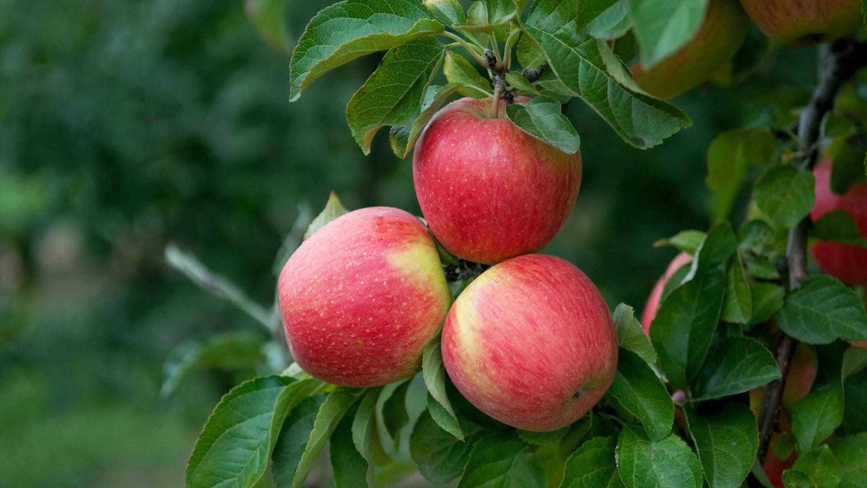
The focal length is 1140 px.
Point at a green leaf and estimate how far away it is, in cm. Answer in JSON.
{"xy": [687, 326], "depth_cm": 53.0}
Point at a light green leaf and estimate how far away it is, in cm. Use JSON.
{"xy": [393, 89], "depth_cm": 47.6}
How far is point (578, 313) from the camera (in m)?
0.457
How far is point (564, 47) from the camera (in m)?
0.446
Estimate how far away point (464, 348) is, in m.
0.459
